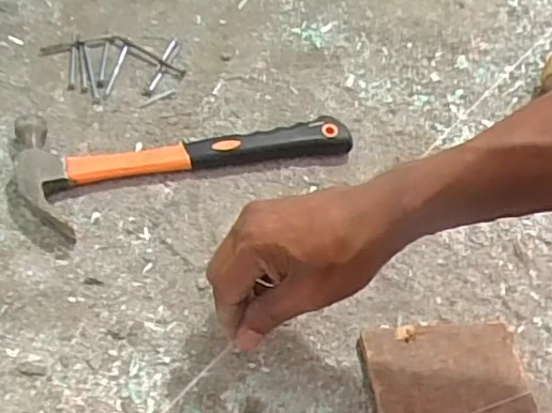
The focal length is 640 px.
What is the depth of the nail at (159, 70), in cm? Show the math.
Endpoints: (176, 39), (146, 96)
True size ≈ 6.2 cm
Apparent size = √((176 − 146)² + (96 − 39)²) = 64 px
Distance = focal length × true size ÷ apparent size = 640 × 6.2 ÷ 64 = 62.0 cm
